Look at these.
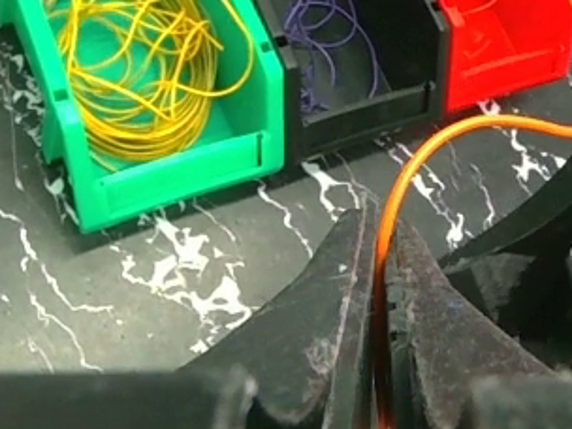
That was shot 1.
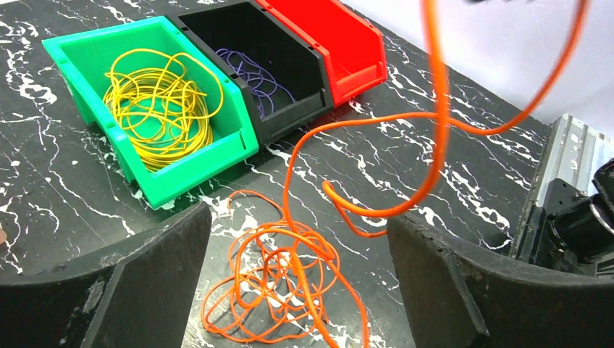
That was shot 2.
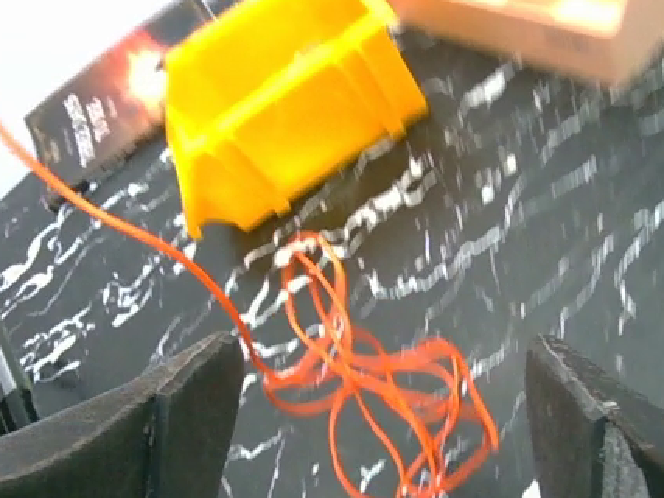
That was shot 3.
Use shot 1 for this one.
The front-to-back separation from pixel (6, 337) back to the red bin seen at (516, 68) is 106 millimetres.
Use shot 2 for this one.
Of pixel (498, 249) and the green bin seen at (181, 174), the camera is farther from pixel (498, 249).
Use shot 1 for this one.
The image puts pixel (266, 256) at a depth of 498 millimetres.
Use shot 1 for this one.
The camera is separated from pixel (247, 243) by 497 millimetres.
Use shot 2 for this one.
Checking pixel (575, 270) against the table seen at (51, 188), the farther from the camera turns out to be pixel (575, 270).
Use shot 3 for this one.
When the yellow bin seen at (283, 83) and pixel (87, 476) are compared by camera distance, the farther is the yellow bin seen at (283, 83).
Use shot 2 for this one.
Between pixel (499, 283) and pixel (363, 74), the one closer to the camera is pixel (499, 283).
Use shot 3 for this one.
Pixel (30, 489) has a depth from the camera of 70 millimetres.
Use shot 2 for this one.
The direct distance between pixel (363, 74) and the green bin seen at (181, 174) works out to 276 millimetres.
